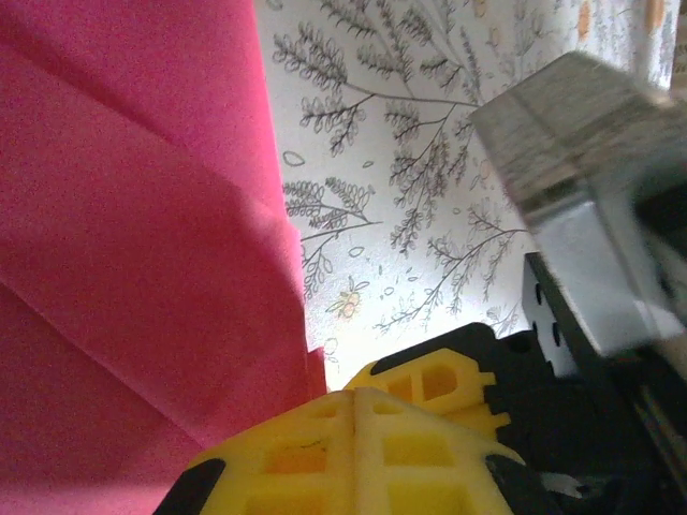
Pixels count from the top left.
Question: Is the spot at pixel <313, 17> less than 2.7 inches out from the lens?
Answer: no

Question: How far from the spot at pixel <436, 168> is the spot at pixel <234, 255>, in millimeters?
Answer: 91 millimeters

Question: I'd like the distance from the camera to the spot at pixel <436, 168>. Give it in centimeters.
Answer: 15.8 centimeters

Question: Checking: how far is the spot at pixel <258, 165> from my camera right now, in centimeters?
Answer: 10.0 centimeters

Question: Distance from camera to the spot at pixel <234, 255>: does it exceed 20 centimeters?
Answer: no

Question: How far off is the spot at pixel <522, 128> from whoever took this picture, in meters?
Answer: 0.067 meters

